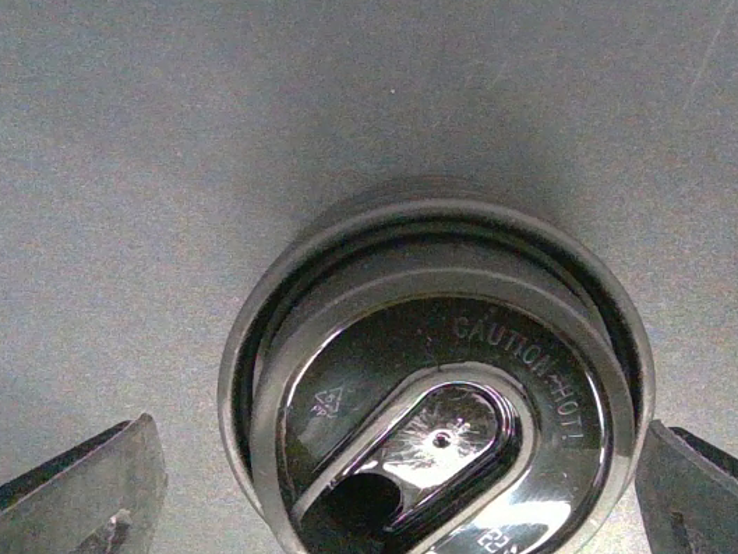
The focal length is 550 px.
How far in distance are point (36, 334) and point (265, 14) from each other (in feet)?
0.361

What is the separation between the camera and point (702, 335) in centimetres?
14.6

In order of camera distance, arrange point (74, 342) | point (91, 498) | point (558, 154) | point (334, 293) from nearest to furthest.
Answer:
point (91, 498)
point (334, 293)
point (558, 154)
point (74, 342)

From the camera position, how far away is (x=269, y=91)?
139mm

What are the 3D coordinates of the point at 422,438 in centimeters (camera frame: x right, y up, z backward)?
(1.0, -3.0, -10.3)

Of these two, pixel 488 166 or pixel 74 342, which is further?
pixel 74 342

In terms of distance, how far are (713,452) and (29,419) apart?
0.584 feet

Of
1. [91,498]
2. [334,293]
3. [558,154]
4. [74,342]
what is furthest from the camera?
[74,342]

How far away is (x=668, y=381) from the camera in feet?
0.492

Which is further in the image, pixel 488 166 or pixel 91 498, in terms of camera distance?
pixel 488 166

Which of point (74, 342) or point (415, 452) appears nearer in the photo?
point (415, 452)

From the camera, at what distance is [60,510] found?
0.230 feet

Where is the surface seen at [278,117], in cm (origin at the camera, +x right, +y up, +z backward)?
(-2.3, 4.1, -14.0)

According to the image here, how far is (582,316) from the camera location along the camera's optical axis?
0.095 meters

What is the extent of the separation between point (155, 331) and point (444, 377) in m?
0.096

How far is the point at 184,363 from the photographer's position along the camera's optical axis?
160mm

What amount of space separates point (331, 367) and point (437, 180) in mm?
64

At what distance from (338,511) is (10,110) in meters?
0.130

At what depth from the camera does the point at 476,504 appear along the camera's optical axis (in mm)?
102

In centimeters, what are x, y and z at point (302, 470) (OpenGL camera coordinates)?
(-1.2, -3.6, -10.3)

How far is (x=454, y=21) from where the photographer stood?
0.131m

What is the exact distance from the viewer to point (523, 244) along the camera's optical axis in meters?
0.106
